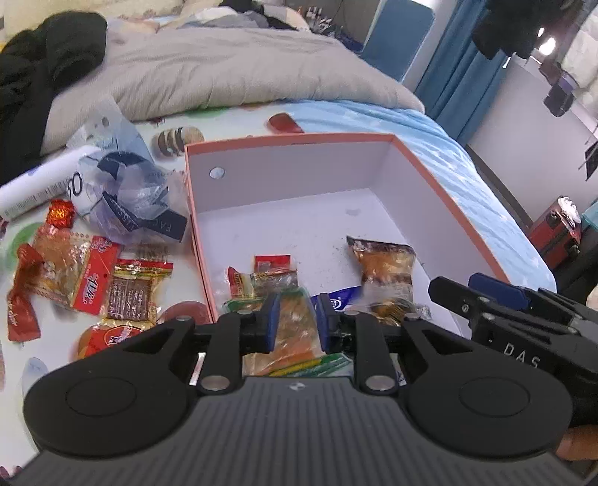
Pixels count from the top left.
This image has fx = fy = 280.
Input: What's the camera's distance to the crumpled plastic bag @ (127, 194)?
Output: 27.6 cm.
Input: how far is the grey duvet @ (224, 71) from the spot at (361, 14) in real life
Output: That's roughly 144.0 cm.
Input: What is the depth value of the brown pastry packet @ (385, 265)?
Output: I'd say 31.8 cm.
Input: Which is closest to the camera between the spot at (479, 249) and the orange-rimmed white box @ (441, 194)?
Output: The spot at (479, 249), by the look of it.
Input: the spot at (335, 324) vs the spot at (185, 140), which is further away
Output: The spot at (185, 140) is more distant.
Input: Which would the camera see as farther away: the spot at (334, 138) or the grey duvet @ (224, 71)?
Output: It's the grey duvet @ (224, 71).
